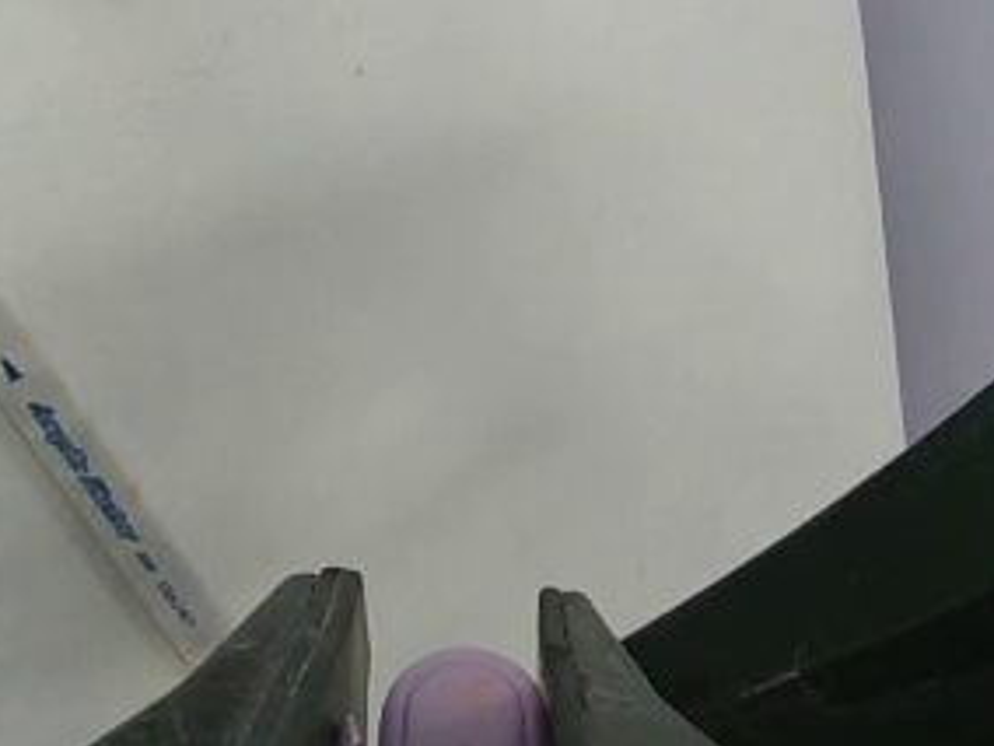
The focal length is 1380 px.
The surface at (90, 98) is 0.00 m above the table.
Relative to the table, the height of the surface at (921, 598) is 0.16 m.
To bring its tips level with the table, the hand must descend 0.11 m.
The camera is 0.19 m above the table.
